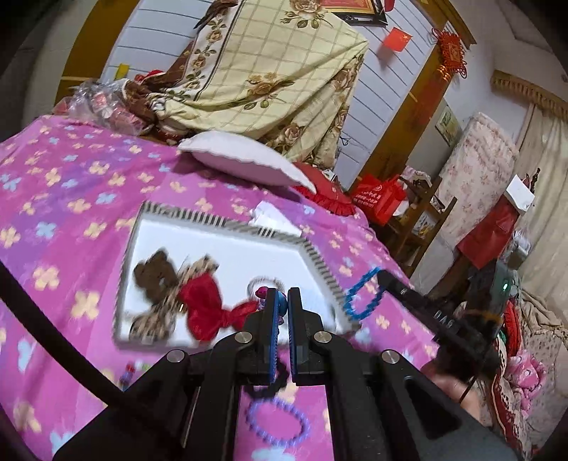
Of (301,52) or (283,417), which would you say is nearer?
(283,417)

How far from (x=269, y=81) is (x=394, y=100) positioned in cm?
90.2

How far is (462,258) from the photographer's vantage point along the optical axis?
134.9cm

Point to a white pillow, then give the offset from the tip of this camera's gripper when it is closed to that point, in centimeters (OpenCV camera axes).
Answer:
(245, 163), offset (-10.1, -22.9, 41.0)

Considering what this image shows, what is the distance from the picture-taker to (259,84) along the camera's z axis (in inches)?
31.39

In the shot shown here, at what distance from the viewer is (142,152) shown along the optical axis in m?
0.474

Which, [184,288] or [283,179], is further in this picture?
[283,179]

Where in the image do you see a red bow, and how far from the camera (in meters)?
[208,309], 0.221 meters

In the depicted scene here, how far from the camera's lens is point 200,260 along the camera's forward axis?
255 millimetres

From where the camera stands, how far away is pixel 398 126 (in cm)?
124.0

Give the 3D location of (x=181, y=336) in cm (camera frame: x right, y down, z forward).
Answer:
(-11.0, 10.5, 19.8)

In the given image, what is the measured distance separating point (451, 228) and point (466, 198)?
0.277m

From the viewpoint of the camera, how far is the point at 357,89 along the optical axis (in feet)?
3.432

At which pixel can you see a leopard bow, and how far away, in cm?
(167, 305), 19.5 cm

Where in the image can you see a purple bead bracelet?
[277,422]

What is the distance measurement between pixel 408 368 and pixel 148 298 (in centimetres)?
25.3

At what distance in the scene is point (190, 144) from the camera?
45.5 centimetres

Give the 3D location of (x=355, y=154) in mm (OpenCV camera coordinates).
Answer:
(472, -559, 1320)

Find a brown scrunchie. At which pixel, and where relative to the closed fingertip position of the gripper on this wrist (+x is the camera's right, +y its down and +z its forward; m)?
[156,275], offset (-0.138, 0.005, 0.075)

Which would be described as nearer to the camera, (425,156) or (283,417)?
(283,417)

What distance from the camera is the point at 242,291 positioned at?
0.300 meters

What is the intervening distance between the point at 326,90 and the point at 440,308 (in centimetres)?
109.0

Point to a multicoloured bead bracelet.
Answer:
[263, 293]
